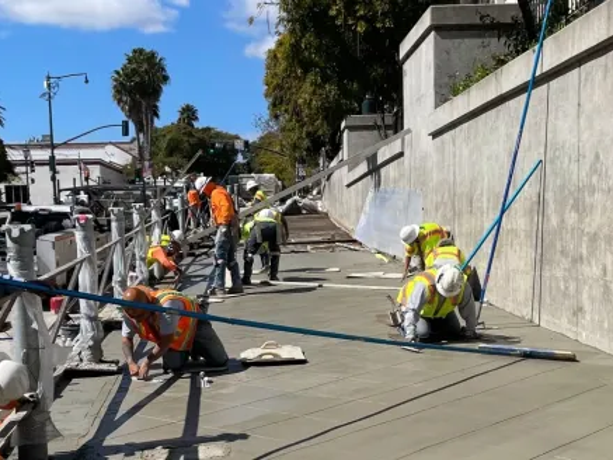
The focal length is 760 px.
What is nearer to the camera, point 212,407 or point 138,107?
point 212,407

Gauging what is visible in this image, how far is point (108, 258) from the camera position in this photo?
757 cm

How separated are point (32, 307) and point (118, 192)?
20224 millimetres

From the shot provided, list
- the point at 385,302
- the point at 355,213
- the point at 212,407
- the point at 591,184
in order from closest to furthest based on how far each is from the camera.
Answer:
1. the point at 212,407
2. the point at 591,184
3. the point at 385,302
4. the point at 355,213

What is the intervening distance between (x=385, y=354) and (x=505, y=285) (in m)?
2.30

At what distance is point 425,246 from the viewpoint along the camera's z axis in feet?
30.1

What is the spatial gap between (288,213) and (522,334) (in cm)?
2161

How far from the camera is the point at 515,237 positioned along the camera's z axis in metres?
7.81

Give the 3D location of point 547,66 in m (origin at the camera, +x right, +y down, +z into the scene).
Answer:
(2.19, -1.48, 6.92)

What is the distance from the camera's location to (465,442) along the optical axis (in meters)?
4.26

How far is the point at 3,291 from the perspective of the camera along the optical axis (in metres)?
3.65

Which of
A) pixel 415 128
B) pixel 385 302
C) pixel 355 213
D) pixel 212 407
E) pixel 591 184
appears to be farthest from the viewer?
pixel 355 213

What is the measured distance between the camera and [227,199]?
10.7m

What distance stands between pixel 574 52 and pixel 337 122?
17019mm

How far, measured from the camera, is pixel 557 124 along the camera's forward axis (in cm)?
681

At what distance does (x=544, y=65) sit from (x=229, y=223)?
496 cm

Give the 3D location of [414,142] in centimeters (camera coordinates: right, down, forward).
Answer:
(179, -146, 1264)

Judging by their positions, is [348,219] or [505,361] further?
[348,219]

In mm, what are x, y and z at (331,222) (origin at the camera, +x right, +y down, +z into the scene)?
(802, -245, 24185)

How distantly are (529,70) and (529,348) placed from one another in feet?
8.96

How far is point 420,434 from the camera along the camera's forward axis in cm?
443

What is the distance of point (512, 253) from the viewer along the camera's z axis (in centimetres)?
793

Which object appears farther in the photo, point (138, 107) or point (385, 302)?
point (138, 107)
